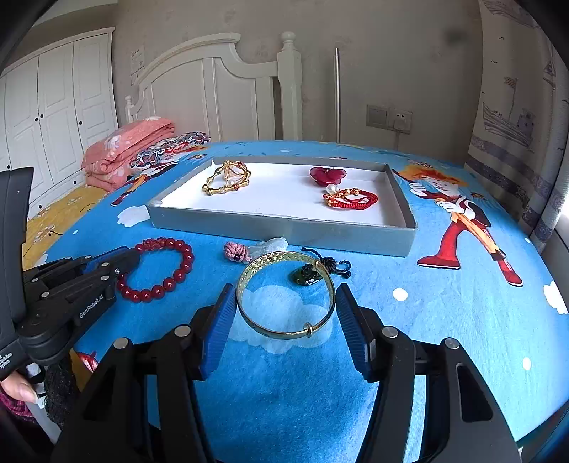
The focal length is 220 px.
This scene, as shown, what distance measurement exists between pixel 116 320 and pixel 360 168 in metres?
0.347

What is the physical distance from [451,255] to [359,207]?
0.390 ft

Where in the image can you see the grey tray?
(285, 231)

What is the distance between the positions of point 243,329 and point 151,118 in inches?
52.80

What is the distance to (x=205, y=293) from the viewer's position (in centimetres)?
16.1

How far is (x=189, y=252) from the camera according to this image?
7.55 inches

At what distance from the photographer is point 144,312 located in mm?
143

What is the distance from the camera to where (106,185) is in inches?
34.21

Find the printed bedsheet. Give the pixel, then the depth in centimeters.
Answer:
(444, 321), 12.2 centimeters

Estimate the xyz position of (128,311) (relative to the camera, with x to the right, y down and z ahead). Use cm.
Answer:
(-13.2, 6.3, 14.2)

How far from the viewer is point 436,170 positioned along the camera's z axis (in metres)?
0.375

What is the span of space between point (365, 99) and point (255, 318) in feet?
2.687

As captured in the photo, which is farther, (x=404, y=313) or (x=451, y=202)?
(x=451, y=202)

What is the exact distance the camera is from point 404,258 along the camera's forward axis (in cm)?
18.0

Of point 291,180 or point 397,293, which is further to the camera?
point 291,180

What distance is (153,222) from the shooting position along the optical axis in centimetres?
23.4

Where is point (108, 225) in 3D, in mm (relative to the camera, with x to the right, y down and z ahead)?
(-274, -15, 258)

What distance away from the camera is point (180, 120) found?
1.054 m

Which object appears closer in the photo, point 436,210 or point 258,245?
point 258,245

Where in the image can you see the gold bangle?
(286,294)
